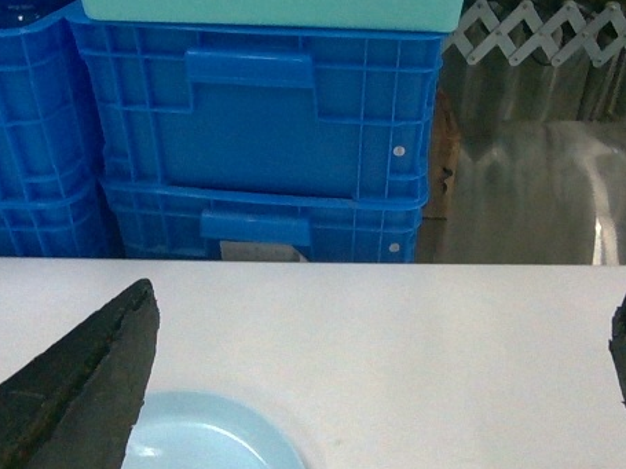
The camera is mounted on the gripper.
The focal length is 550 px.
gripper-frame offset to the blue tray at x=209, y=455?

left: 9.1 cm, down: 25.1 cm, forward: 13.2 cm

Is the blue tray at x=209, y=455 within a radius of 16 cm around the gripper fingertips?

no

